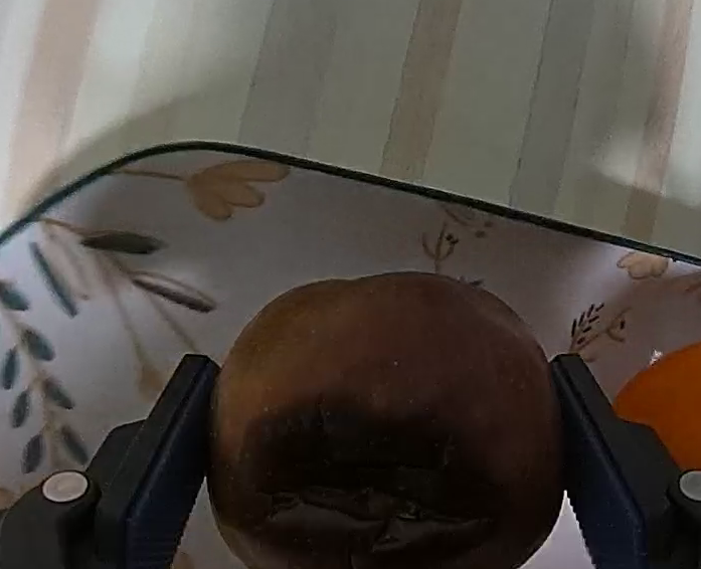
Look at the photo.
What's the straight distance from the surface at (229, 430) over to the surface at (580, 138), in centimetres? Leave out the unit. 13.9
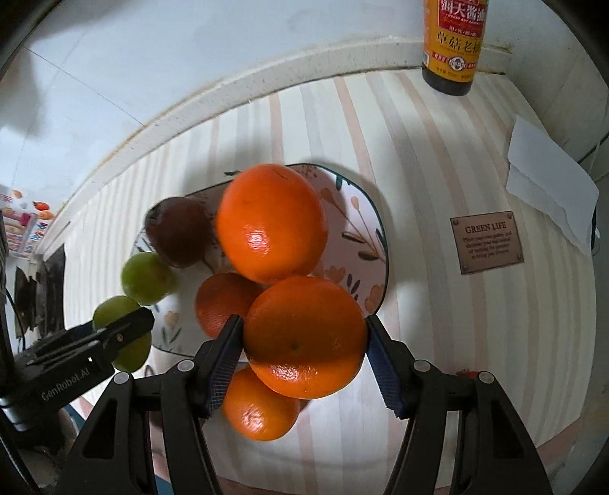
What's the straight distance from the surface at (316, 312) over to the surface at (418, 99), in centimetres? Leave out the unit. 24.7
